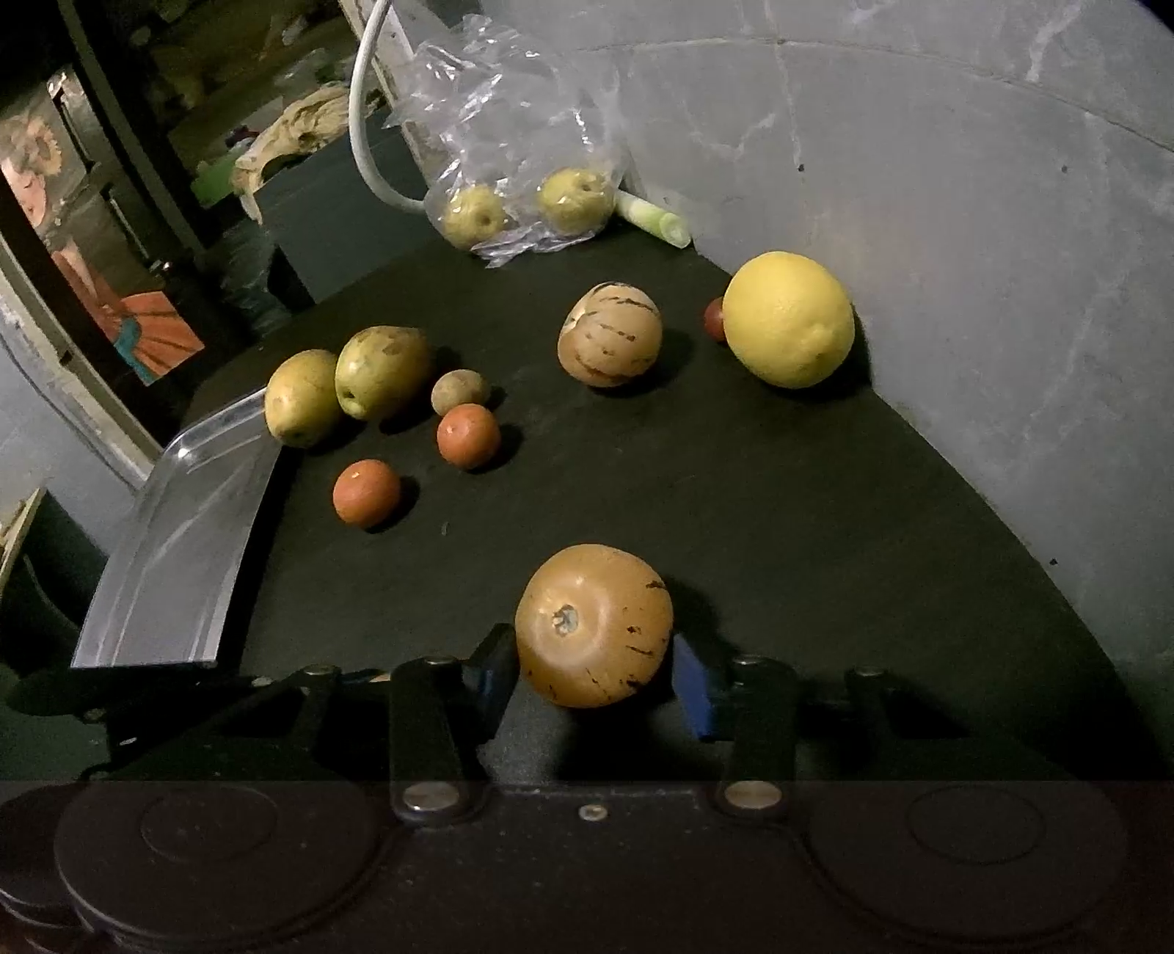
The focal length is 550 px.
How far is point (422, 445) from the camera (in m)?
0.282
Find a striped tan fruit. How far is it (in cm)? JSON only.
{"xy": [611, 335], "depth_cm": 22.9}
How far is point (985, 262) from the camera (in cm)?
12.2
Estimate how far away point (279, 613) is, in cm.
23.6
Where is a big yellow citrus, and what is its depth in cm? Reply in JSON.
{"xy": [789, 320], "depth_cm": 19.3}
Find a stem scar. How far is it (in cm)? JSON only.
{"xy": [565, 621], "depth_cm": 13.5}
